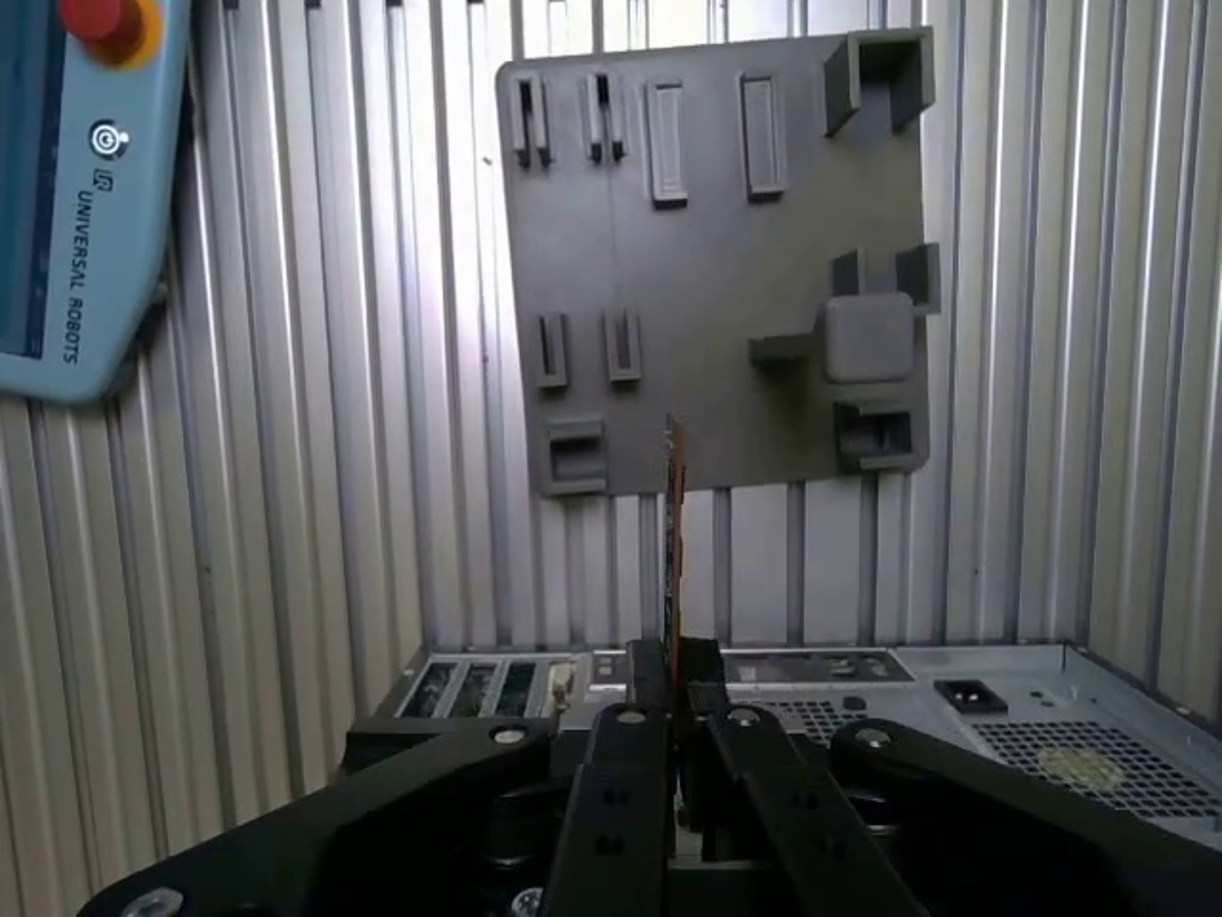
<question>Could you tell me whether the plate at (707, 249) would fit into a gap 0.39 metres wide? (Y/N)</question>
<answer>Y</answer>
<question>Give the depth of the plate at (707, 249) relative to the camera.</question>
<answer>Roughly 37.5 centimetres from the viewpoint.</answer>
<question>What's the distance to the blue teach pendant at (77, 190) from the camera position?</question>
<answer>Maybe 34.0 centimetres.</answer>
